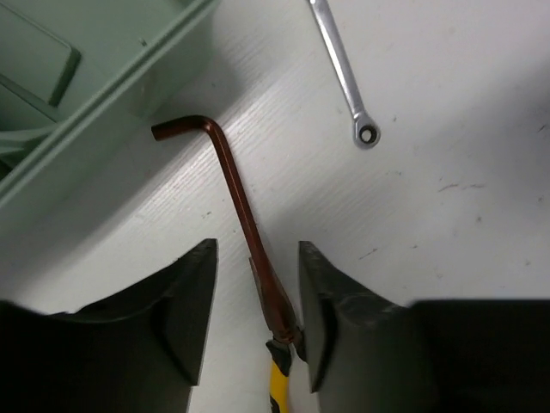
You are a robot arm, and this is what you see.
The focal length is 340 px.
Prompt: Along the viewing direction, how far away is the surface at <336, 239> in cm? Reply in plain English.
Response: Close to 25.6 cm.

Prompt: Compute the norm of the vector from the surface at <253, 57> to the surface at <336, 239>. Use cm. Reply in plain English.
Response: Roughly 14.5 cm.

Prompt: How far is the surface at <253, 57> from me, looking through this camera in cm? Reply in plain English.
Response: It's 23.6 cm away.

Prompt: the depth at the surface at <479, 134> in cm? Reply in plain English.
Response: 25.2 cm.

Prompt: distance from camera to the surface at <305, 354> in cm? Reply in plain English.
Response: Roughly 25.8 cm from the viewpoint.

